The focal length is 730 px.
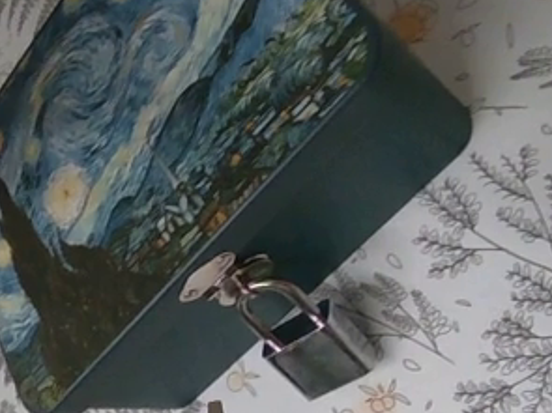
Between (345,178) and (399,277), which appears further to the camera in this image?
(399,277)

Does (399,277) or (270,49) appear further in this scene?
(399,277)

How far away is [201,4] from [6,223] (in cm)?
11.2

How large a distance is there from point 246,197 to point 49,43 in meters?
0.119

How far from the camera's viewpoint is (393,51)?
0.665 feet

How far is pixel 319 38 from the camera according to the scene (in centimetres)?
20.7

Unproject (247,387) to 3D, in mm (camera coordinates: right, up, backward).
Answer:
(-11, -72, -285)

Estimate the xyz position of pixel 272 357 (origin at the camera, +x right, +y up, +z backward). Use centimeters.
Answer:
(-0.1, -5.3, -25.1)

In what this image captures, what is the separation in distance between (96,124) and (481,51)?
134 mm

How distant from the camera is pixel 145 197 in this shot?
23.3 cm

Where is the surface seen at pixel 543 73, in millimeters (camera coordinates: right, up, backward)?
(85, 41, -247)

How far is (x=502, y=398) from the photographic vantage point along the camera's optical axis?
0.756 ft

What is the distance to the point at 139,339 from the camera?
0.234 meters

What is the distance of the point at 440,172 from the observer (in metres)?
0.258

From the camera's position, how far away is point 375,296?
0.864 feet

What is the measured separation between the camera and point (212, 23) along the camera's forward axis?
231mm

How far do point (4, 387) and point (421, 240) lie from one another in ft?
0.800

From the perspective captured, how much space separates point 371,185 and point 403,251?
0.035 metres

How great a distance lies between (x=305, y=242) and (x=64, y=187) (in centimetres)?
8.8

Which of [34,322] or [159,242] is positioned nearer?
[159,242]

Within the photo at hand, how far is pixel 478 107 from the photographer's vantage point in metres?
0.258
